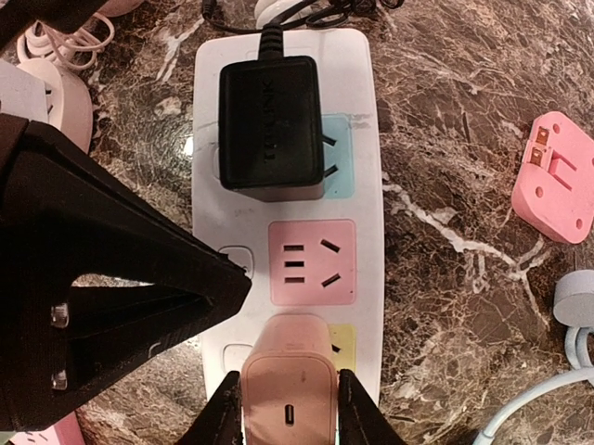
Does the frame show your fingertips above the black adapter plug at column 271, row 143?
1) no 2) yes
1
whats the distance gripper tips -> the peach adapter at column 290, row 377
14 millimeters
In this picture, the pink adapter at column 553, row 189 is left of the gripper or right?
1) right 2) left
1
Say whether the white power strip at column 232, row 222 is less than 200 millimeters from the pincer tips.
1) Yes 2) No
1
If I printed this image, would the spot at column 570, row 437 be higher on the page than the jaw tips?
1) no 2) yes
1
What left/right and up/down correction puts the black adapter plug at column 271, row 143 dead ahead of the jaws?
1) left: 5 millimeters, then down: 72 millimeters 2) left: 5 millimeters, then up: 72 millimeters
2
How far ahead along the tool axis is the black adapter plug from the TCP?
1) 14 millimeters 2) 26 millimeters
1
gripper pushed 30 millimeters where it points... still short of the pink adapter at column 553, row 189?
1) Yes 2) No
1
